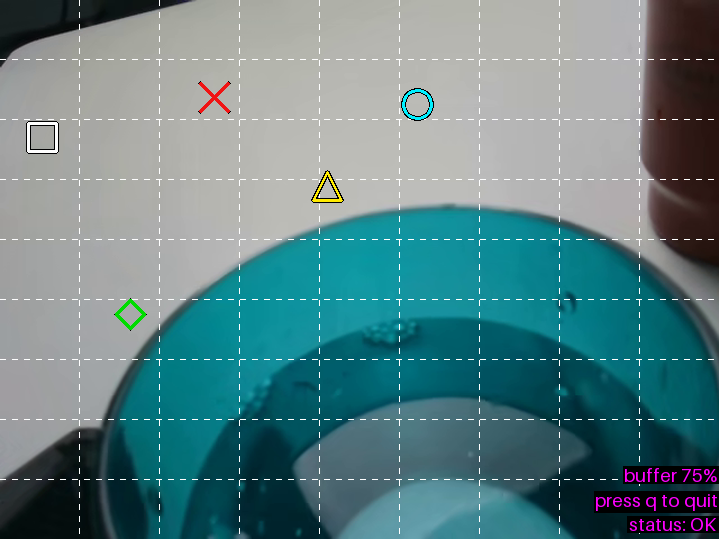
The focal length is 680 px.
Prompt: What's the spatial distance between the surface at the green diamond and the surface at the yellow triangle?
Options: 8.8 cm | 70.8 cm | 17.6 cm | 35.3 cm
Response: 8.8 cm

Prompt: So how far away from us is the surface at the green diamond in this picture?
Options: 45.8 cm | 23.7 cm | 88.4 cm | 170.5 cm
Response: 23.7 cm

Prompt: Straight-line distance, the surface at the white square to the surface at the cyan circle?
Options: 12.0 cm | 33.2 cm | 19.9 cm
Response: 19.9 cm

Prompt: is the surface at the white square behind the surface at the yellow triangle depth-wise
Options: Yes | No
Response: Yes

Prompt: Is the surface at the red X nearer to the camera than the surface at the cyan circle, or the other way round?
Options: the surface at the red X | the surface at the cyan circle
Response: the surface at the cyan circle

